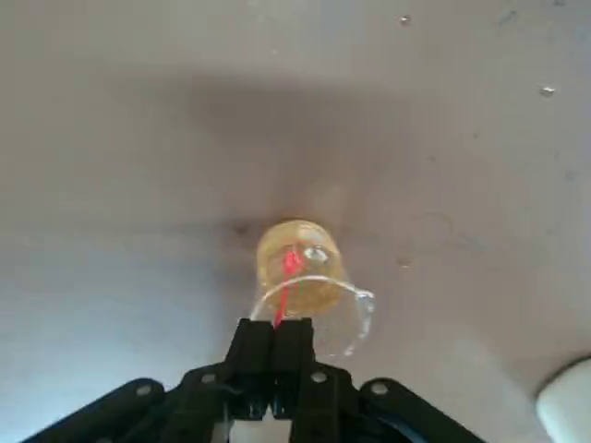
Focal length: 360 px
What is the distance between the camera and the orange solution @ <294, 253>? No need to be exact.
25 centimeters
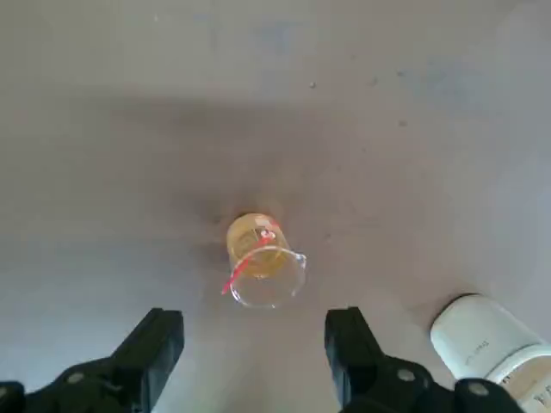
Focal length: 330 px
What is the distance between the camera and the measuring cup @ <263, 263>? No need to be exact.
41 centimeters
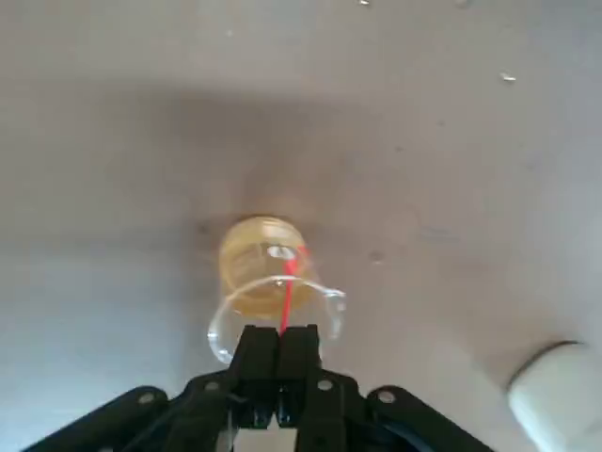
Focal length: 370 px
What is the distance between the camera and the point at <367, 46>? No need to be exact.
24 centimeters
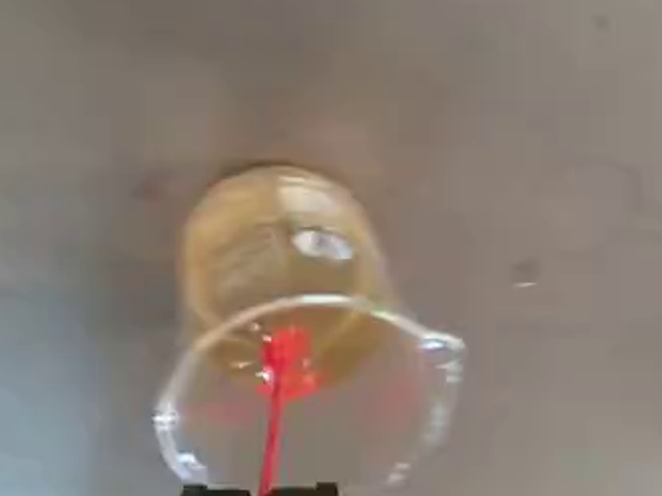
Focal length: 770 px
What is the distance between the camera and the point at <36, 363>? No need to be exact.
30 centimeters
